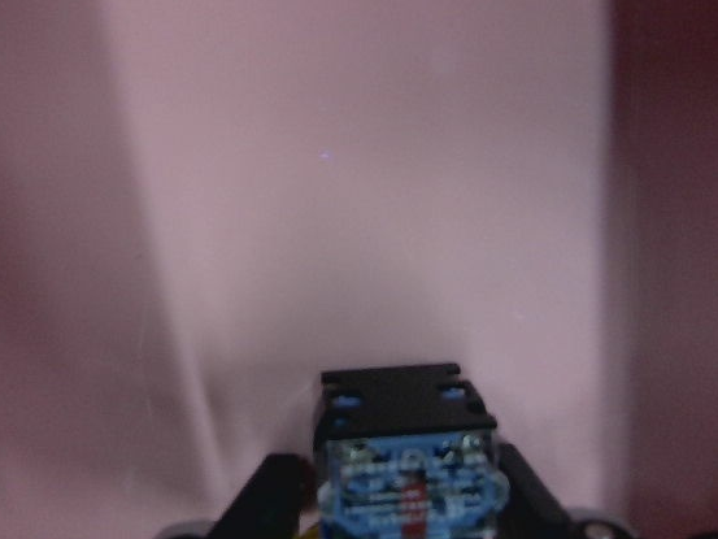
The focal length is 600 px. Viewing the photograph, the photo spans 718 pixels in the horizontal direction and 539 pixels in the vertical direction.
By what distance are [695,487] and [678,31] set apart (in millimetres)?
113

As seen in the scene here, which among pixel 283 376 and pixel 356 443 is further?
pixel 283 376

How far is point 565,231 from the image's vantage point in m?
0.132

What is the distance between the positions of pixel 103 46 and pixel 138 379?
2.80 inches

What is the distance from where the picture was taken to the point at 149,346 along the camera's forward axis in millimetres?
133

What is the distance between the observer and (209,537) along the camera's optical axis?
109 mm

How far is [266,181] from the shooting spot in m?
0.123

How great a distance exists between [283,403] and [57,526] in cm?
6.4

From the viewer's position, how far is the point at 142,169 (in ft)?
0.395

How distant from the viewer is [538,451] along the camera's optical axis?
0.150 m

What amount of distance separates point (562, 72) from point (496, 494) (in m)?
0.085

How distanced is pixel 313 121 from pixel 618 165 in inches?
2.58

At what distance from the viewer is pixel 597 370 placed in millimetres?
144

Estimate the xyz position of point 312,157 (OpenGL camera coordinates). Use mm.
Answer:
(-10, 23, -123)

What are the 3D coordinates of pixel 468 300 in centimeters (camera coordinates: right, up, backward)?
(2.4, -0.7, -13.6)

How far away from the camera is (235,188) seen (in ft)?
0.404

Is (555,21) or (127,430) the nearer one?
(555,21)

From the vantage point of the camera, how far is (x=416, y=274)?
0.435 ft

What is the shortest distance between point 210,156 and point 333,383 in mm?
56

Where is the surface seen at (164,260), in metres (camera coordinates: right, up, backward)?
(-0.041, 0.002, -0.127)
